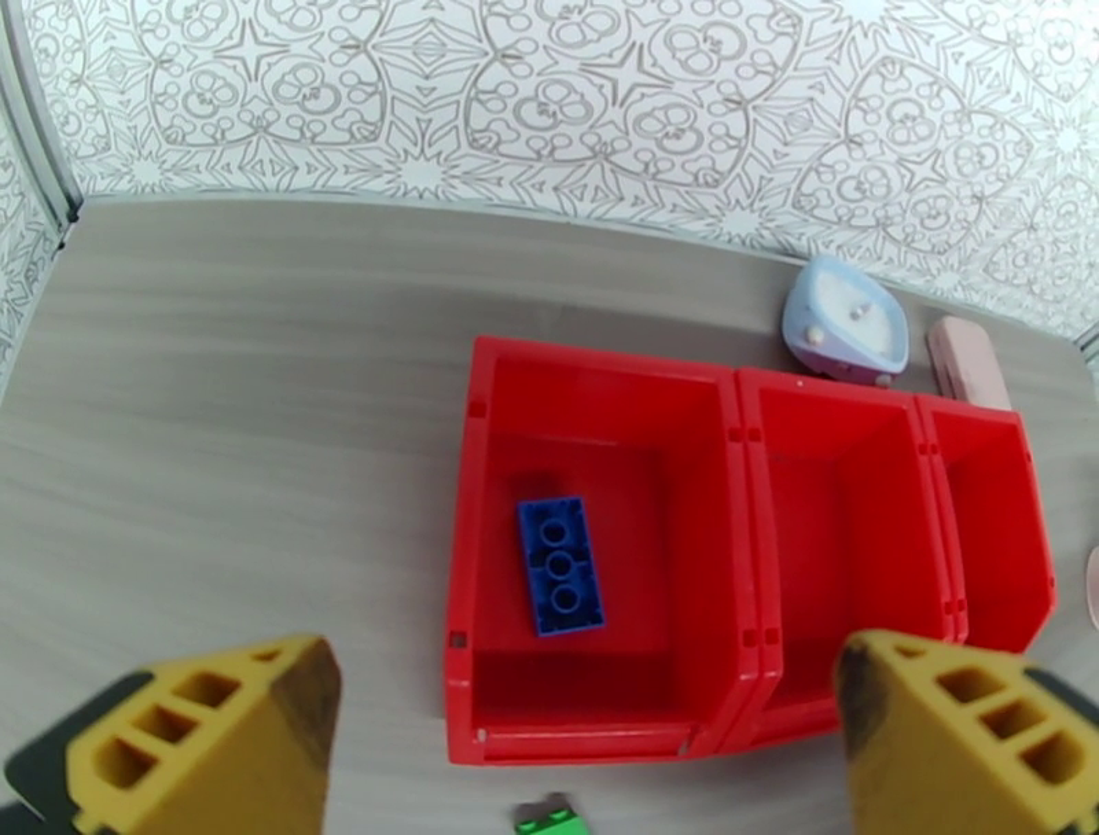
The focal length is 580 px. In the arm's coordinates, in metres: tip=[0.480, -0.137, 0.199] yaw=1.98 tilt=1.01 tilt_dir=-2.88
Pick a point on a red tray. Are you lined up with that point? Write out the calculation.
Red tray: at (602, 360)
Spot straight below the gripper: (489, 687)
Error right in the image ≈ 0.034 m
Error up in the image ≈ 0.134 m
Image right, in the arm's axes = (cos(yaw), sin(yaw)) = (cos(1.98), sin(1.98)) = (-0.398, 0.917)
Image up, in the arm's axes = (-sin(yaw), cos(yaw)) = (-0.917, -0.398)
Move = error right · image right + error up · image up = 0.034 · (-0.398, 0.917) + 0.134 · (-0.917, -0.398) = (-0.136, -0.022) m
New position = tip + move = (0.480, -0.137) + (-0.136, -0.022) = (0.344, -0.159) m
Length of the move = √((-0.136)² + (-0.022)²) = 0.138 m
Lined up (within 0.02 m)? 0.138 ≥ 0.02, so no
